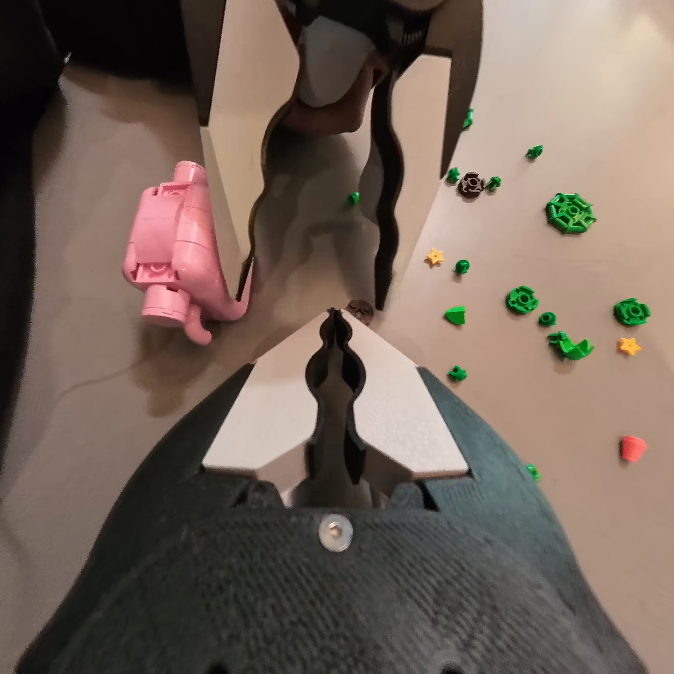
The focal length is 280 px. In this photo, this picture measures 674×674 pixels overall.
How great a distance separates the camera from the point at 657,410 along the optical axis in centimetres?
14.9

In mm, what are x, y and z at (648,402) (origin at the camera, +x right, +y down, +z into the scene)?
(165, 35, 150)

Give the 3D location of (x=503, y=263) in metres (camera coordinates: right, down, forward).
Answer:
(0.101, -0.045, 0.171)

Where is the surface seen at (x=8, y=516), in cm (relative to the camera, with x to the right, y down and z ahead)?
(-14.7, 8.1, 12.7)

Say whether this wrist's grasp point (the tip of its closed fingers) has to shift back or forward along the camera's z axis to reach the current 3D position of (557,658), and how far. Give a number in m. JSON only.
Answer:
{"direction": "back", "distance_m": 0.115}

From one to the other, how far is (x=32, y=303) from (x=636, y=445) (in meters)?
0.321

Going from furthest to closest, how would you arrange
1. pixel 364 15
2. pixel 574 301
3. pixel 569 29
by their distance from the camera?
pixel 569 29 → pixel 574 301 → pixel 364 15

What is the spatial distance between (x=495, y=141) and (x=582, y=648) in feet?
0.823

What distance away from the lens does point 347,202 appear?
0.180m

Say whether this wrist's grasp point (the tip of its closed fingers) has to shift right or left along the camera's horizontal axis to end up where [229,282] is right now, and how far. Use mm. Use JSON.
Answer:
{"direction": "left", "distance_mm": 47}

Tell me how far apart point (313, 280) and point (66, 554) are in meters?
0.170

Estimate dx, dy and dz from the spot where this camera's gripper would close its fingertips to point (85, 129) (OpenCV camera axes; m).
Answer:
(-0.167, -0.124, 0.035)

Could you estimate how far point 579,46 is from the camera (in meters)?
0.226

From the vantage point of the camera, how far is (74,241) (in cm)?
16.6

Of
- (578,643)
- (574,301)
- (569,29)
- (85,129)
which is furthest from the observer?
(569,29)

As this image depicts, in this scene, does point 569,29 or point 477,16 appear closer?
point 477,16

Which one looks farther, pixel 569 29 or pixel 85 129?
pixel 569 29

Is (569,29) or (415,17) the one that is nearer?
(415,17)

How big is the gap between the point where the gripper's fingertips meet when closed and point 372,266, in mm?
38

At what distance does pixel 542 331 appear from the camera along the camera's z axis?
0.160m

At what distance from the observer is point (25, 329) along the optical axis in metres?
0.150

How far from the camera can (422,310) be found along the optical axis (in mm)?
161

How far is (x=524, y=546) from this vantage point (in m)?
0.052

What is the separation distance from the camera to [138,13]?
175mm

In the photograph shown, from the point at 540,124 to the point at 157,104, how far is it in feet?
0.887

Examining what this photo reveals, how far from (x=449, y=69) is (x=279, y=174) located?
4.35 inches

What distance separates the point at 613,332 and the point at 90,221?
31.2 centimetres
